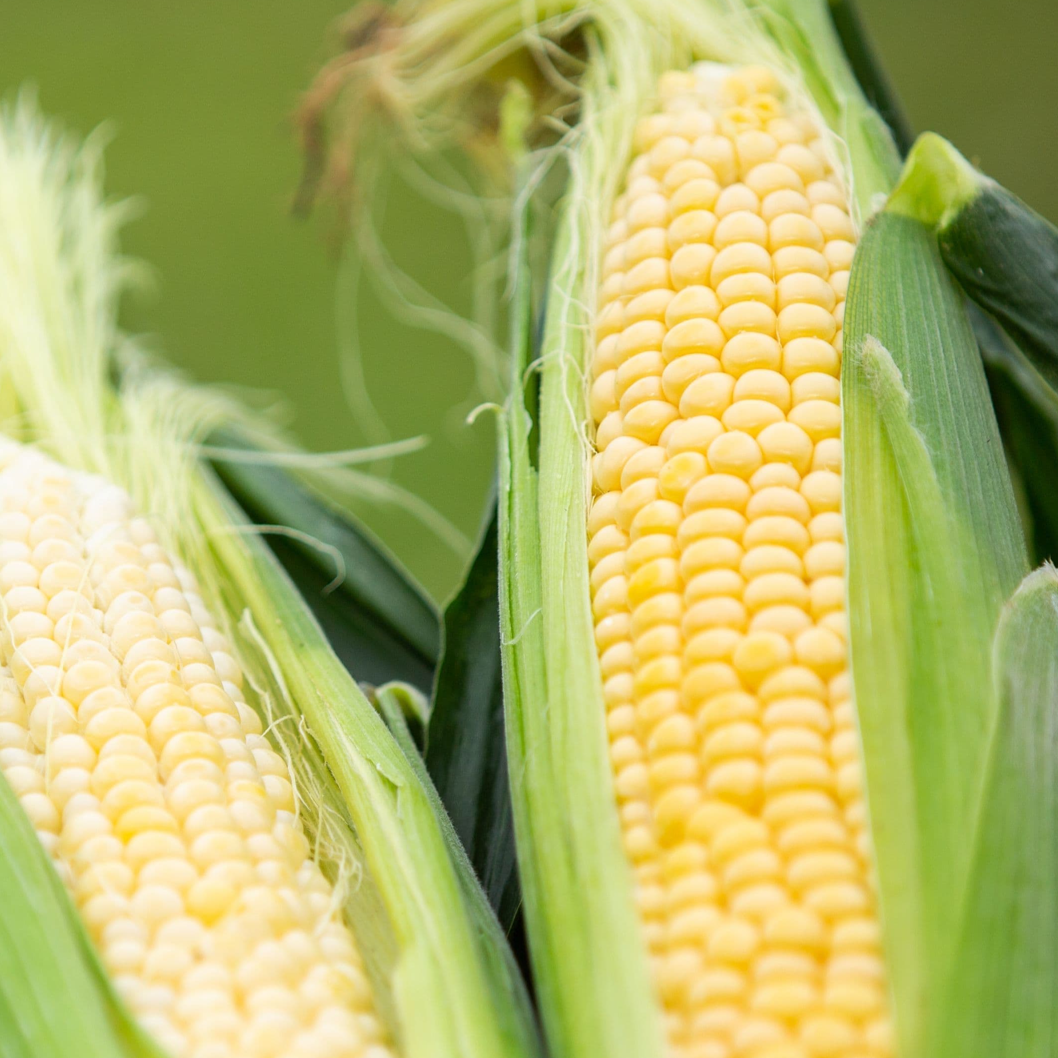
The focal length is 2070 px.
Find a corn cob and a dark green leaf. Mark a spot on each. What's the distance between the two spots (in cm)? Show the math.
Corn cob: at (742, 669), depth ≈ 26.3 cm
Dark green leaf: at (475, 733), depth ≈ 32.6 cm
Gap in the image plane ≈ 3.3 cm
Depth gap = 32.6 − 26.3 = 6.3 cm
Distance = √(gap in the image plane² + depth gap²) = √(3.3² + 6.3²) = 7.1 cm
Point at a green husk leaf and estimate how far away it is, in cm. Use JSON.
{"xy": [921, 582], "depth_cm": 26.4}
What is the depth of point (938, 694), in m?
0.256
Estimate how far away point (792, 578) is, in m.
0.269
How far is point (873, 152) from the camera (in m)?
0.314
